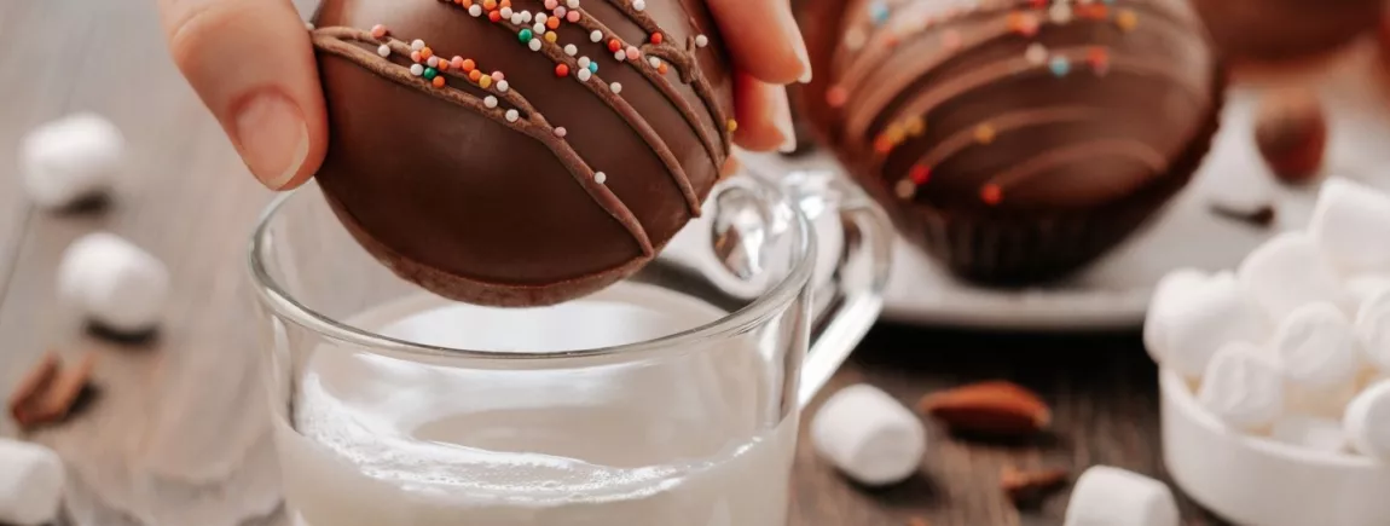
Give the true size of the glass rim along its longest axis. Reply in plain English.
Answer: Looks like 0.071 m.
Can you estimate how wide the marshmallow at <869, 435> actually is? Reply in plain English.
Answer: Just about 0.015 m.
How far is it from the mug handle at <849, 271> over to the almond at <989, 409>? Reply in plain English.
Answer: I get 0.052 m.
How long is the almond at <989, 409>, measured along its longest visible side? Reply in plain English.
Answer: Roughly 0.023 m.
